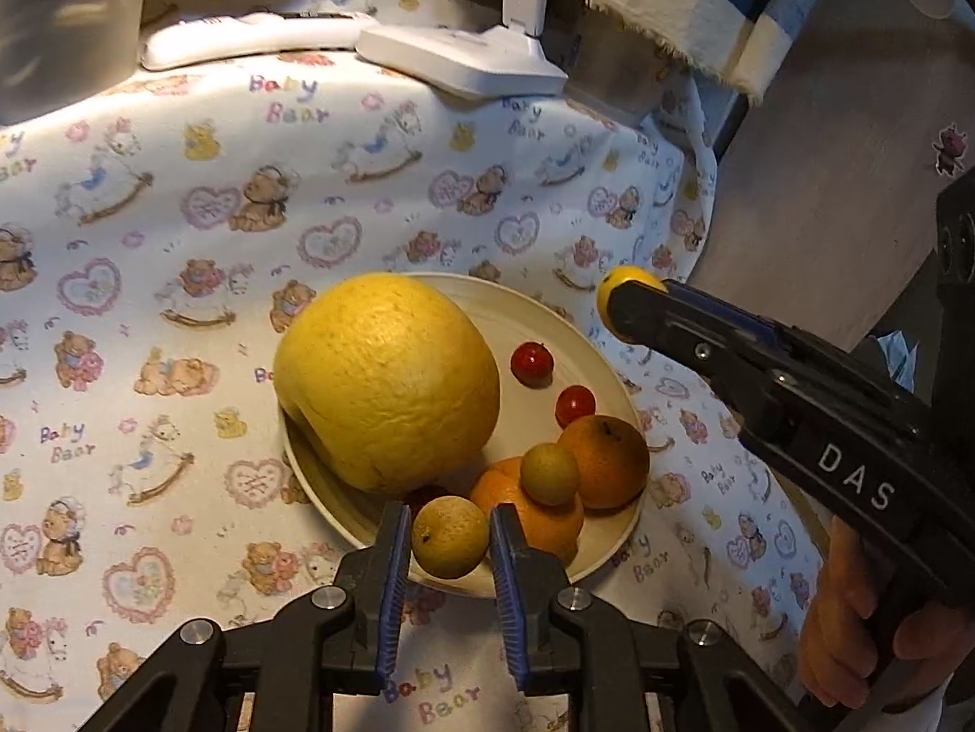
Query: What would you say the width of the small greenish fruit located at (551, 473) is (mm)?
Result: 22 millimetres
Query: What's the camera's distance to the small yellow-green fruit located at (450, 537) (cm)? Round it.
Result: 11 centimetres
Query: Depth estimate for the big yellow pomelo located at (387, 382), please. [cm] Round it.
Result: 14 centimetres
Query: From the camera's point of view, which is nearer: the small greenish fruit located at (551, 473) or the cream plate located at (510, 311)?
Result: The small greenish fruit
